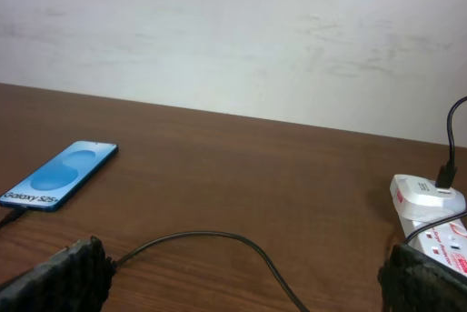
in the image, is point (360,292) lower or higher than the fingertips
lower

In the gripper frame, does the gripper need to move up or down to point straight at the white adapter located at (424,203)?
down

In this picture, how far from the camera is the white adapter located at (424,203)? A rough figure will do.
329 millimetres

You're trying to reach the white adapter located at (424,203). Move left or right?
right

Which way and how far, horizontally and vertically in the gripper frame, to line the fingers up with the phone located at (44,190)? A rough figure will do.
left: 257 millimetres and down: 130 millimetres

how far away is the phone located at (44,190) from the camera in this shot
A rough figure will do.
366 millimetres

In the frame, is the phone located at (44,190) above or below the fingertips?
above

